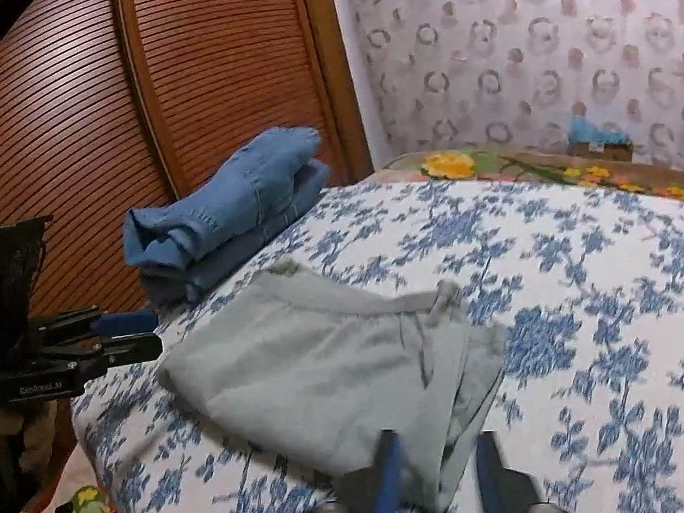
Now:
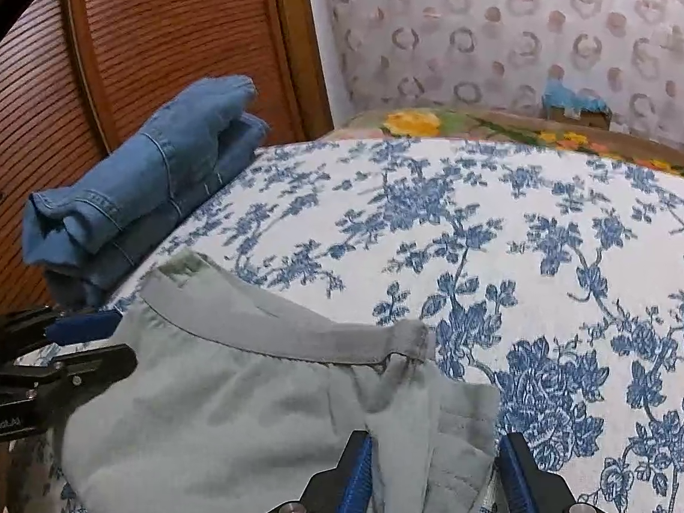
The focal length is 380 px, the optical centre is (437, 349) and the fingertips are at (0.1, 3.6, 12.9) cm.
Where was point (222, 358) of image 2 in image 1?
[325, 319]
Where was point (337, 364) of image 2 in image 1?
[406, 312]
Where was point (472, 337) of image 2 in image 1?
[492, 308]
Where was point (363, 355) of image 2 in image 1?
[422, 306]
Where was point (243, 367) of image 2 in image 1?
[341, 324]
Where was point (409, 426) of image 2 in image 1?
[450, 340]
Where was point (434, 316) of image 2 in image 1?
[468, 297]
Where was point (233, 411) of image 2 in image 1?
[333, 348]
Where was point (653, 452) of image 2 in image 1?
[610, 368]
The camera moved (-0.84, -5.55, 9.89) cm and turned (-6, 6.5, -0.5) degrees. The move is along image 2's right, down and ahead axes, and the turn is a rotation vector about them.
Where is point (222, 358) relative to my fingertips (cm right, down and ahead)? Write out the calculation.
In image 1: (325, 319)
Lens distortion: large, but it mostly cancels out here
With the camera's turn undone = (325, 319) rotated by (6, -6.5, 0.5) degrees = (275, 275)
Disparity in y = 275 - 358 = -83 px
Pixels from centre = 275 - 349 = -74 px
Depth = (focal length × move down - pixels from centre × move ahead) / disparity = (380 × (-5.55) - (-74) × 9.89) / (-83) = (-2109 - (-731.86)) / (-83) = -1377.14 / (-83) = 16.6 cm
Right of the camera ≈ -10.7 cm
Down from the camera ≈ 0.5 cm
Offset = (right, down, depth) - fingertips = (-10.7, 0.5, 16.6) - (0.1, 3.6, 12.9) = (-10.8, -3.1, 3.7) cm
Is that point where the fingertips would close? no
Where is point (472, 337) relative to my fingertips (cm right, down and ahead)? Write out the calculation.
In image 1: (492, 308)
Lens distortion: small
With the camera's turn undone = (492, 308) rotated by (6, -6.5, 0.5) degrees = (450, 268)
Disparity in y = 268 - 337 = -69 px
Pixels from centre = 268 - 349 = -81 px
Depth = (focal length × move down - pixels from centre × move ahead) / disparity = (380 × (-5.55) - (-81) × 9.89) / (-69) = (-2109 - (-801.09)) / (-69) = -1307.91 / (-69) = 19.0 cm
Right of the camera = (x - centre x) × depth / focal length = (472 - 437) × 19.0 / 380 = 1.8 cm
Down from the camera = (y - centre y) × depth / focal length = (337 - 349) × 19.0 / 380 = -0.6 cm
Offset = (right, down, depth) - fingertips = (1.8, -0.6, 19.0) - (0.1, 3.6, 12.9) = (1.7, -4.2, 6.1) cm
Is that point where the fingertips would close? no
